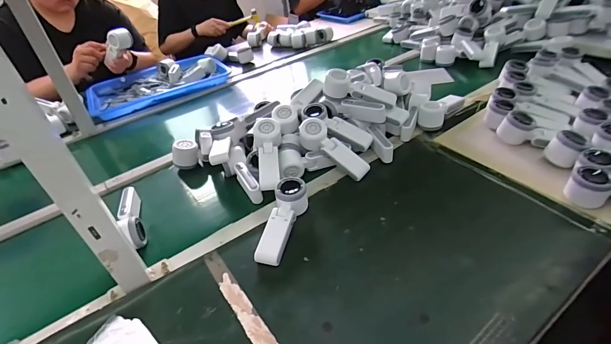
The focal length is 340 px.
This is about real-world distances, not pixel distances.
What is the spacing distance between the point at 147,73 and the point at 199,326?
112.5cm

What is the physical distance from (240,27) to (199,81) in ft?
2.688

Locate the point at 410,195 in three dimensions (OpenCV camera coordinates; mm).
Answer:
(199, 44, 649)

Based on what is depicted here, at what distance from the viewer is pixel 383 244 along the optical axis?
1.848 feet

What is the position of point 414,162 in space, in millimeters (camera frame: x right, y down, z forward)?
(231, -20, 722)

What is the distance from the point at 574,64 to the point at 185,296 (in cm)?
105.6

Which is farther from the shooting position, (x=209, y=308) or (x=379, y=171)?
(x=379, y=171)

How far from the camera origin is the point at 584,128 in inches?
27.27

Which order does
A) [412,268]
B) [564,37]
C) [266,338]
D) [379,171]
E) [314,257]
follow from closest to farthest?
1. [266,338]
2. [412,268]
3. [314,257]
4. [379,171]
5. [564,37]

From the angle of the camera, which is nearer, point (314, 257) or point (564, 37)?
point (314, 257)

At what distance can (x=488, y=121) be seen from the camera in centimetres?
77.4

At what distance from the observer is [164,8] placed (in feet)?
5.350

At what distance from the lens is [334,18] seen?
1732mm

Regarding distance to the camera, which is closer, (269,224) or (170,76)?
(269,224)

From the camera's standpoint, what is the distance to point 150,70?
133.3 cm

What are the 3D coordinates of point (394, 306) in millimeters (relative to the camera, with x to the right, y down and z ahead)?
(124, 188, 477)

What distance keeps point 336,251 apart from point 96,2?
1.470 m

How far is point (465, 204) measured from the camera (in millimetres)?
610

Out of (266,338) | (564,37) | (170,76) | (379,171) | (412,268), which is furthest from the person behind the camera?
(170,76)

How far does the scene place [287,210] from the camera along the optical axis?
60.4 centimetres

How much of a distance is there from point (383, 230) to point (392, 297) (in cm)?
12.9

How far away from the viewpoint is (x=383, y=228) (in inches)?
23.37

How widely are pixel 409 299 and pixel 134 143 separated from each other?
99.3 centimetres
